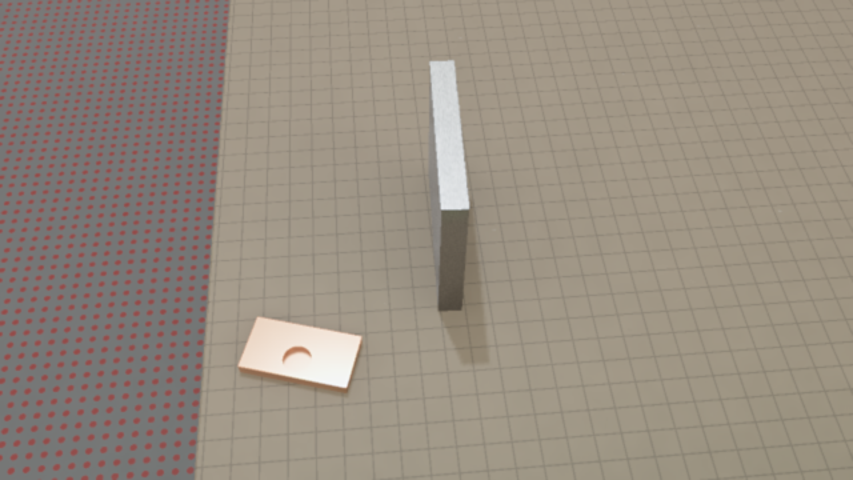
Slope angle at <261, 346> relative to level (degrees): 0°
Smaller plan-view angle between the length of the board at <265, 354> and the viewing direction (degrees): 78°
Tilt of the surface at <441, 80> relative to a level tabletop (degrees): 0°
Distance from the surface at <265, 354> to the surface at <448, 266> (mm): 179 mm
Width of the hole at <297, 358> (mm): 26 mm
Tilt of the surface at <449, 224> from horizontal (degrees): 90°
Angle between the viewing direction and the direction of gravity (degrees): 38°
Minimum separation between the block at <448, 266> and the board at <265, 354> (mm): 77 mm
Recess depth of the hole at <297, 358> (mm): 8 mm
